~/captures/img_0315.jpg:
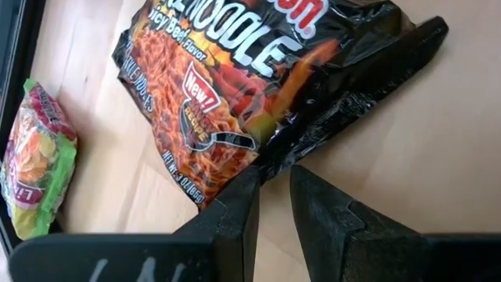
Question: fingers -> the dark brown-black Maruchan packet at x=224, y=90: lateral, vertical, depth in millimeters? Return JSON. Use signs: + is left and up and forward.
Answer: {"left_mm": 21, "up_mm": 35, "forward_mm": 10}

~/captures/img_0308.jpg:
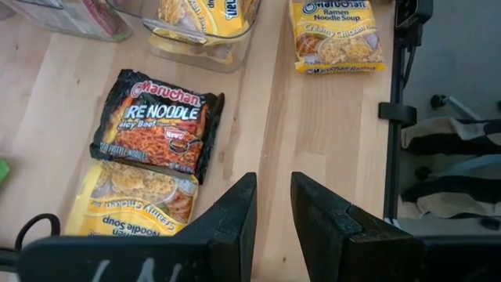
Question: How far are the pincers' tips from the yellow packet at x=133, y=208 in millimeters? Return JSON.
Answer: {"estimate_mm": 248}

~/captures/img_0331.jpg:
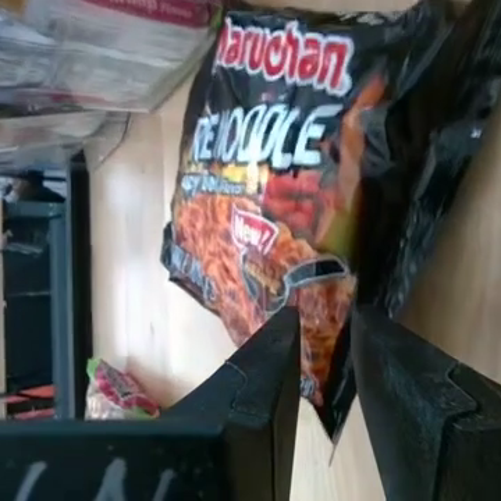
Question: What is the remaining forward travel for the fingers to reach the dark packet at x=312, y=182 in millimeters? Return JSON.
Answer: {"estimate_mm": 26}

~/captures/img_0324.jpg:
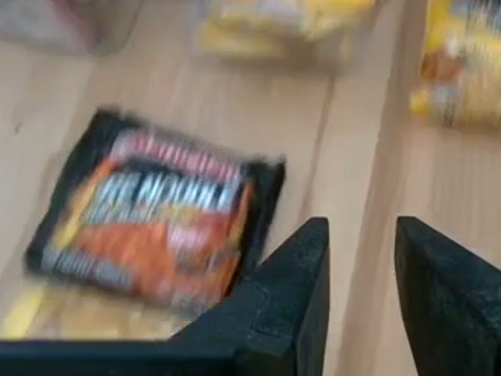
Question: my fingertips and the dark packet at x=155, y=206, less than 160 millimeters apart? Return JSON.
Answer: {"estimate": false}

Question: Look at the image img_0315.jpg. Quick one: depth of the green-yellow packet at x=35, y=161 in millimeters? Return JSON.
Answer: {"estimate_mm": 229}

